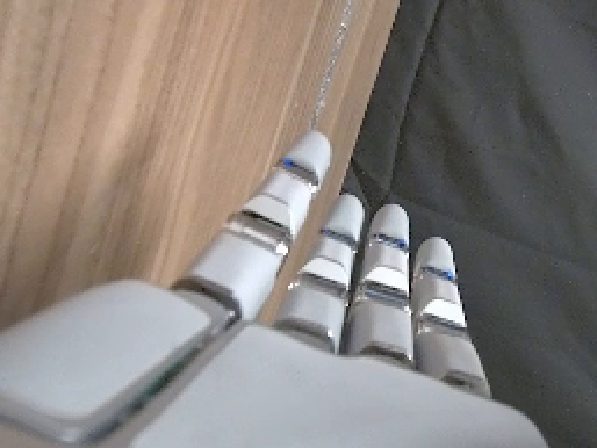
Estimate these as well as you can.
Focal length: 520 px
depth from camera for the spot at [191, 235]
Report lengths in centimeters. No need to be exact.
The spot at [191, 235] sits about 29 centimeters away.
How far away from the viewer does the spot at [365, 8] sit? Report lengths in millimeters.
495 millimeters, roughly.
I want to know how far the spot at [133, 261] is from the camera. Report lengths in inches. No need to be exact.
Close to 9 inches.
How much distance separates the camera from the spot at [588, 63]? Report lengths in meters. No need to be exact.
That's 0.62 meters.
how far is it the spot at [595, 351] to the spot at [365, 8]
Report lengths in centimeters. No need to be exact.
Looks like 51 centimeters.
